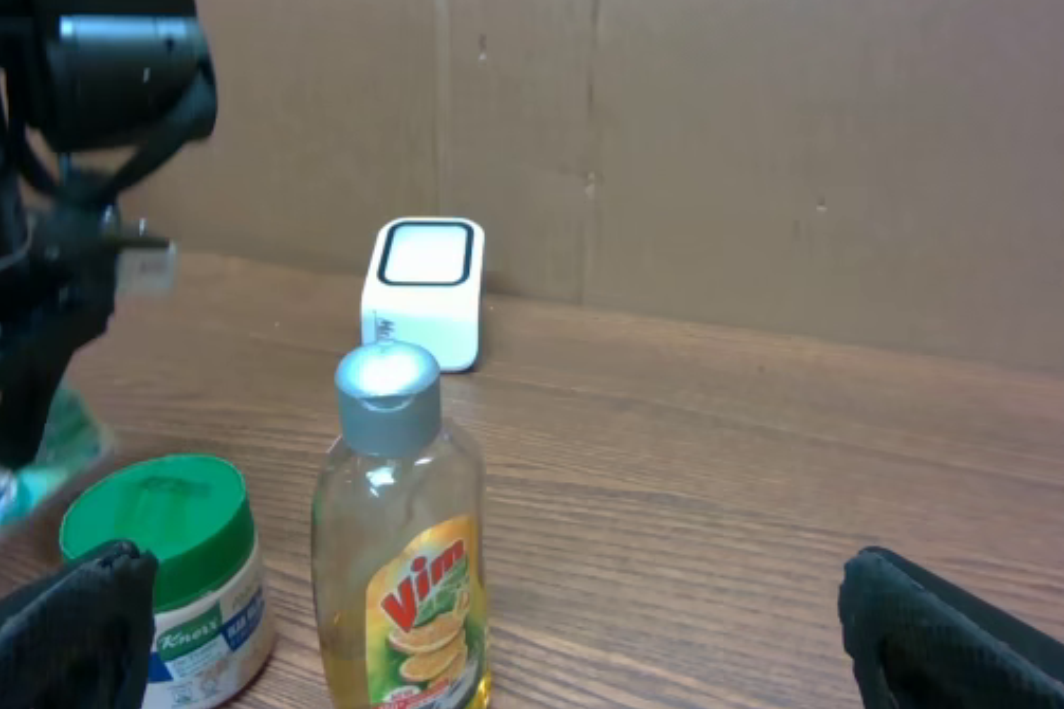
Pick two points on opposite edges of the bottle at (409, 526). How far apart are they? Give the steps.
Real size ≈ 5.5 cm
Endpoints: (315, 529), (482, 524)
Size in the image = sqrt((482 - 315)^2 + (529 - 524)^2) = 167 px
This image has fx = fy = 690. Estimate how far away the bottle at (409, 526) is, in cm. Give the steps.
Distance from the camera = focal length * real size / size in the image = 690 * 5.5 / 167 = 22.7 cm
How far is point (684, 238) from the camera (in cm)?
60.1
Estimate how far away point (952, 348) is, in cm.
56.1
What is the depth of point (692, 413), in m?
0.483
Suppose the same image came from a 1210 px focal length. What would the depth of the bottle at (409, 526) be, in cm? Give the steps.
Distance from the camera = focal length * real size / size in the image = 1210 * 5.5 / 167 = 39.9 cm
